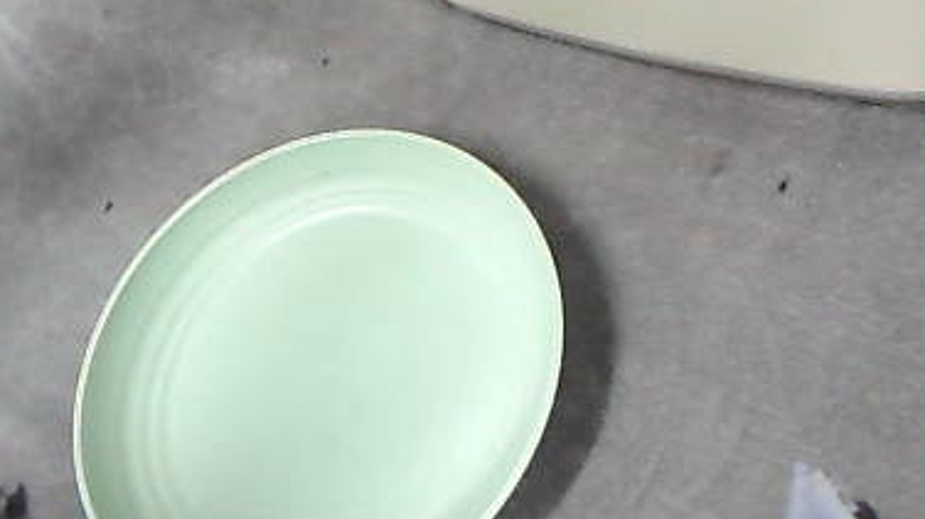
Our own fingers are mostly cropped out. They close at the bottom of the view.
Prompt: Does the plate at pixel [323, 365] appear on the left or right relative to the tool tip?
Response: left

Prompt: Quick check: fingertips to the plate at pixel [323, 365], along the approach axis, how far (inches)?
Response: 10.9

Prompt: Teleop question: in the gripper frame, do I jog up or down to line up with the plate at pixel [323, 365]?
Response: down

